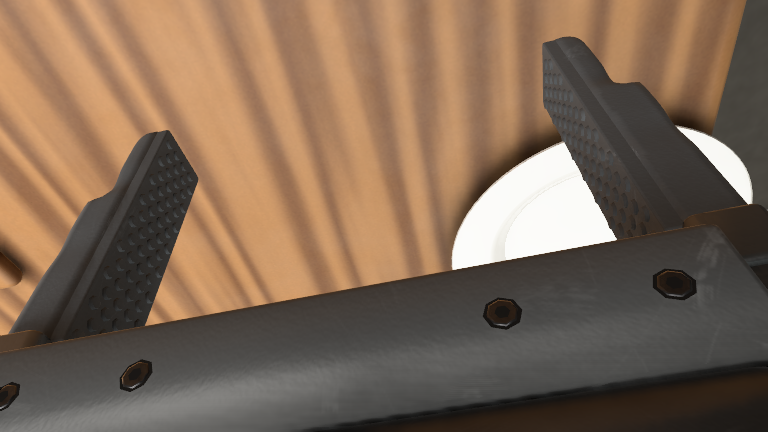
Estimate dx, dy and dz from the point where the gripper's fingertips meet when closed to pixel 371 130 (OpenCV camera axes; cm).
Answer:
(0.0, -3.0, 20.3)

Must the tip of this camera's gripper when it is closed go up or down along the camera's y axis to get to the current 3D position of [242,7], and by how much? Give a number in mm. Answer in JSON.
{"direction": "up", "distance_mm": 92}

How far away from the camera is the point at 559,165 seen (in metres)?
0.362

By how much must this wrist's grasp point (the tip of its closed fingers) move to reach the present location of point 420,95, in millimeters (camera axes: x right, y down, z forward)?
(33, -51, 186)

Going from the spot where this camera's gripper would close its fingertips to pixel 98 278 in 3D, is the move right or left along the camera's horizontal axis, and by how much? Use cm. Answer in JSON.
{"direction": "left", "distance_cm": 5.4}

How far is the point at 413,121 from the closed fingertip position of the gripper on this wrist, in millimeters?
205

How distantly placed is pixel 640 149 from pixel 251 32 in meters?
0.263

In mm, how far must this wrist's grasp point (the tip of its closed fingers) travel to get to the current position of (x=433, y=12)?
179

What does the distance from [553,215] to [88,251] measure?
0.361 meters

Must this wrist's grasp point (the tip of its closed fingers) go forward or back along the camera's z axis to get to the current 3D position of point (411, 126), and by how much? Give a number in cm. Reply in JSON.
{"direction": "forward", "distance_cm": 20.2}

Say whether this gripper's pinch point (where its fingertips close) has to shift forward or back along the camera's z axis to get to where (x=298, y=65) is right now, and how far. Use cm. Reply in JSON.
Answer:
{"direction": "forward", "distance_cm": 16.8}

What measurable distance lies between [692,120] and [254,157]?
0.316 meters

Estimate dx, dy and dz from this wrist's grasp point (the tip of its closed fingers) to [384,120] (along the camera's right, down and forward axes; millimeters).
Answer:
(9, -36, 198)

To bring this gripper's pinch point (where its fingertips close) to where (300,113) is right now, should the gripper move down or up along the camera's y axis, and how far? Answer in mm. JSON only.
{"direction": "up", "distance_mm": 40}

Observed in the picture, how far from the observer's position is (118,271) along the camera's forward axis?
0.381ft

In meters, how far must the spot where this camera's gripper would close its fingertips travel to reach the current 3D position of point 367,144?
0.212

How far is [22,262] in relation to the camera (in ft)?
1.402

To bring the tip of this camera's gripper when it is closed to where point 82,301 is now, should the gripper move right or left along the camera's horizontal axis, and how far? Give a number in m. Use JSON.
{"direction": "left", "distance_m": 0.054}

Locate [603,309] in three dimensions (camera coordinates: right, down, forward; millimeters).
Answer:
(26, 11, 60)

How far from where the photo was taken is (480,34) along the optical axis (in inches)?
12.24
